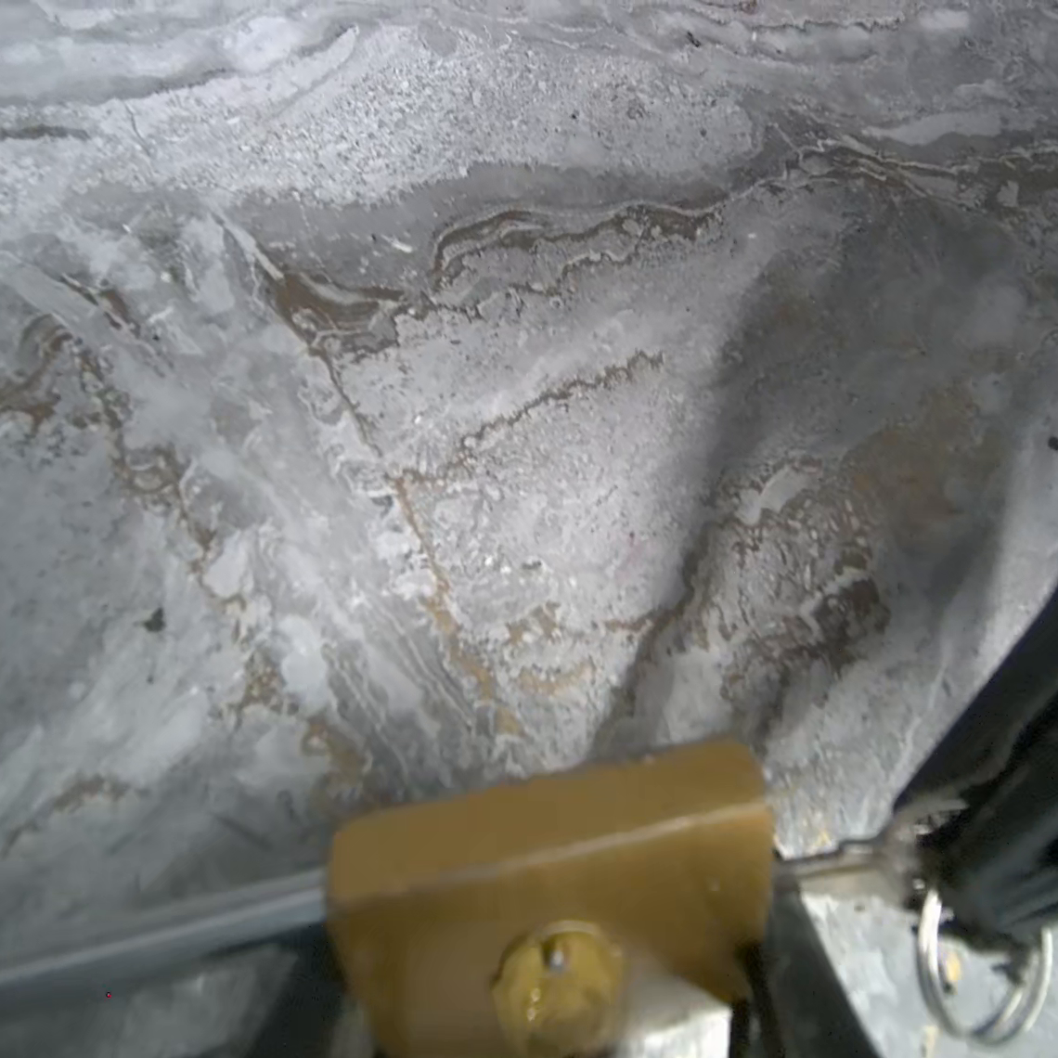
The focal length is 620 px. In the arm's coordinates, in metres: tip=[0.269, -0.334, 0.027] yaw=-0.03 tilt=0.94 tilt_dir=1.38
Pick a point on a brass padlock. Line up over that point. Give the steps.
Brass padlock: pixel (556, 888)
Going straight down, the gripper lands at: (566, 881)
Gap right in the picture ≈ -0.008 m
Gap up in the picture ≈ 0.001 m
Picture right, in the arm's axes = (cos(yaw), sin(yaw)) = (cos(-0.03), sin(-0.03)) = (1.000, -0.030)
Picture up, in the arm's axes = (-sin(yaw), cos(yaw)) = (0.030, 1.000)
Move = gap right × picture right + gap up × picture up = -0.008 × (1.000, -0.030) + 0.001 × (0.030, 1.000) = (-0.008, 0.001) m
Target = tip + move = (0.269, -0.334) + (-0.008, 0.001) = (0.261, -0.333) m
Distance to move = √((-0.008)² + 0.001²) = 0.008 m
Lined up to begin with (within 0.02 m)? 0.008 < 0.02, so yes
